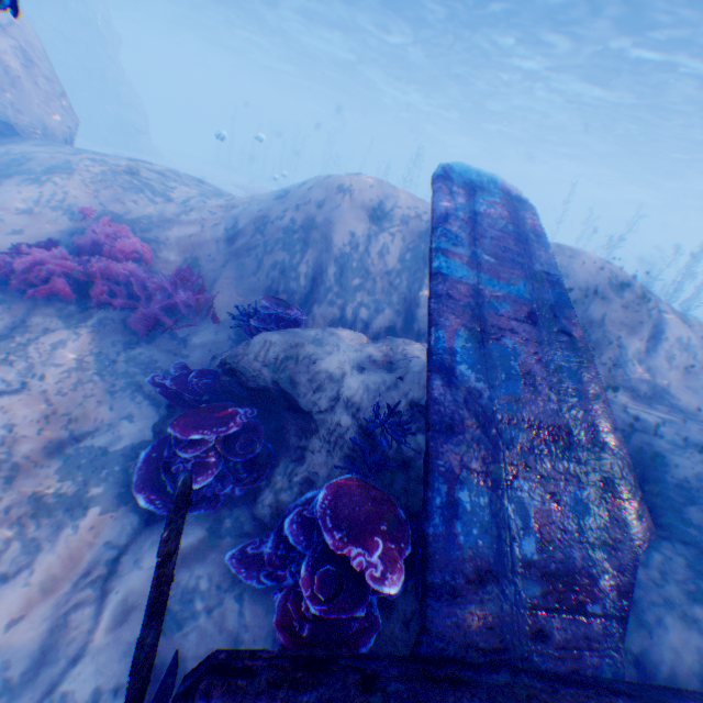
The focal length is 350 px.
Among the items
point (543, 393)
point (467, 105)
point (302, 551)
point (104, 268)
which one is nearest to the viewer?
point (302, 551)

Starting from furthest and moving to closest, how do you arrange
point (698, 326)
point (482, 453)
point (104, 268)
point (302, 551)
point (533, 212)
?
point (698, 326), point (104, 268), point (533, 212), point (482, 453), point (302, 551)

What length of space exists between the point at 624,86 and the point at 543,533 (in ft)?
95.3

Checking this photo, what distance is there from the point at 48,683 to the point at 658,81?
102 ft

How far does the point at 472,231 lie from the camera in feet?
15.8

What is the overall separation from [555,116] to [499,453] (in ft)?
122

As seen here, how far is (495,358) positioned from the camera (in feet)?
13.3

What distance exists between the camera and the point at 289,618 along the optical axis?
9.10ft

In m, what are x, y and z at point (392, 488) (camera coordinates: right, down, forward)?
(0.47, 1.57, 4.02)

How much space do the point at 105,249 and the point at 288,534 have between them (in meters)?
6.02

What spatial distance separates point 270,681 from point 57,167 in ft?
36.2

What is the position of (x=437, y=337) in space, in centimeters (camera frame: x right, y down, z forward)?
(97, -16, 397)

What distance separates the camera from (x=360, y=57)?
30.2 metres

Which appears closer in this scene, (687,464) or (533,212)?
(687,464)

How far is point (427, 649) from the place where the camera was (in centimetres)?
277

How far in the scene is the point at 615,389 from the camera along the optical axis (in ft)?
19.8

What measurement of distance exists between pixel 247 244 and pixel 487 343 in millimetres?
5562

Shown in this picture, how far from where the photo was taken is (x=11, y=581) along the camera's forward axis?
310 centimetres

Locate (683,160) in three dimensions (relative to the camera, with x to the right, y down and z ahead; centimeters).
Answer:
(2896, -1661, 3064)

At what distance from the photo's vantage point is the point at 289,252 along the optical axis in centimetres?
714

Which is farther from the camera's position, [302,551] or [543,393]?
[543,393]

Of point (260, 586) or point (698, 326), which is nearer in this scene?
point (260, 586)

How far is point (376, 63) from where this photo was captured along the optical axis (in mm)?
30406
